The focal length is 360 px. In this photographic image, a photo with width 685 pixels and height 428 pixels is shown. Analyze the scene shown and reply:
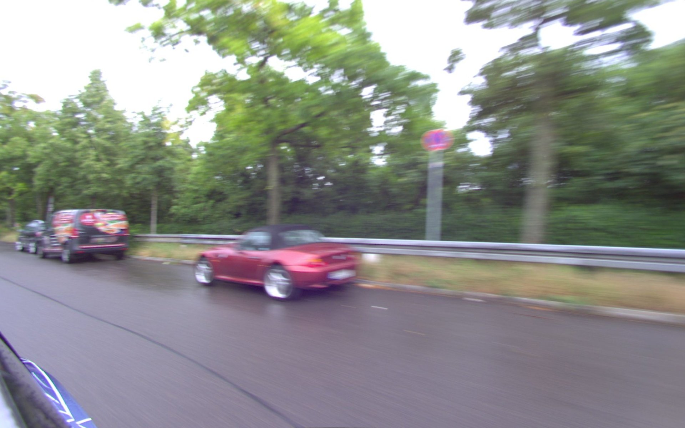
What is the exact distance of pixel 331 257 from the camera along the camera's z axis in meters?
6.18

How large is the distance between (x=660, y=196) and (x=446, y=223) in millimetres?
5039

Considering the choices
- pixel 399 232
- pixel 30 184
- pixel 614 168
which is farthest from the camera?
pixel 30 184

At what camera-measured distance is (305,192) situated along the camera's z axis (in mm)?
14447

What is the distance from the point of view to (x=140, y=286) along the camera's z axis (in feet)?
47.6

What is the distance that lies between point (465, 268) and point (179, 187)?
12.3 meters

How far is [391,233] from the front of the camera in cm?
1182

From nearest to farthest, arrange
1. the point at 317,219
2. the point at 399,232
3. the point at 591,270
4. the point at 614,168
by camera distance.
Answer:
the point at 591,270
the point at 614,168
the point at 399,232
the point at 317,219

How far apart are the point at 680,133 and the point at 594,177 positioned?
6.68 ft

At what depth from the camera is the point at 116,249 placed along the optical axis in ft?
43.3

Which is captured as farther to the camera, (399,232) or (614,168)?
(399,232)

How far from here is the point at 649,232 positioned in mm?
7969

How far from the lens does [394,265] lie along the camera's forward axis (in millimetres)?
7292

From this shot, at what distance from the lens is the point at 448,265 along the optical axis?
22.9ft

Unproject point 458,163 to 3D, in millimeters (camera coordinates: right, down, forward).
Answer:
(3839, -1511, 11215)

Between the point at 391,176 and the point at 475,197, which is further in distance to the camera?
the point at 391,176

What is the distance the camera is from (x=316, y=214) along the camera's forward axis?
48.4ft

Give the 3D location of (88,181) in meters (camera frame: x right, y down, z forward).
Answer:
(-12.44, -1.53, 17.82)

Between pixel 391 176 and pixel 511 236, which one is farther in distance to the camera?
pixel 391 176

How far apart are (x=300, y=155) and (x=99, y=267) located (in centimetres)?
891

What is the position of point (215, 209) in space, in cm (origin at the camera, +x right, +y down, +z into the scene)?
(-655, -15, 1919)

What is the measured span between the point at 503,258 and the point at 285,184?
37.8ft

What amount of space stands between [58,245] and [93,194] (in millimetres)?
4887
